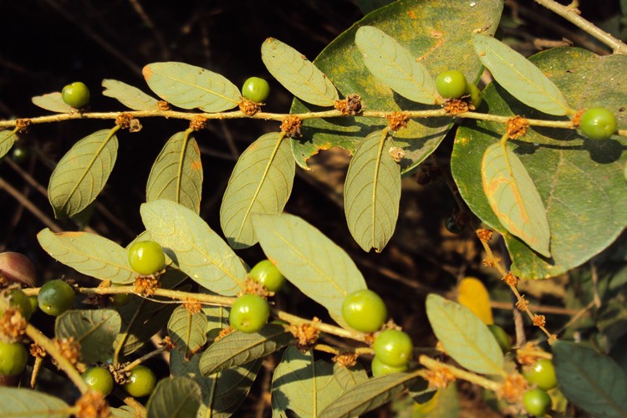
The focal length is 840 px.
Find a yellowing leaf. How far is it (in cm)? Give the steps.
Location: (515, 197)
Opposite edges: (489, 146), (546, 257)
Span in the image = √((546 - 489)² + (257 - 146)²) = 125 px
Actual span ≈ 1.6 cm
Depth = focal length · actual span / span in the image = 840 · 1.6 / 125 = 10.8 cm
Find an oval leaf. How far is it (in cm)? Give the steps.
Location: (372, 192)
Opposite edges: (369, 250), (376, 130)
Span in the image = √((376 - 369)² + (250 - 130)²) = 120 px
Actual span ≈ 1.6 cm
Depth = focal length · actual span / span in the image = 840 · 1.6 / 120 = 11.2 cm
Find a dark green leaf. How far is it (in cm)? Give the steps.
Location: (257, 187)
Opposite edges: (229, 243), (282, 135)
Span in the image = √((282 - 229)² + (243 - 135)²) = 120 px
Actual span ≈ 1.7 cm
Depth = focal length · actual span / span in the image = 840 · 1.7 / 120 = 11.9 cm
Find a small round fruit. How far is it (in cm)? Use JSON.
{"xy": [364, 311], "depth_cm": 9.6}
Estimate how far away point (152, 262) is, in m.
0.105
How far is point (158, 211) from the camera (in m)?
0.107
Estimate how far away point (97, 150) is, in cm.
12.3
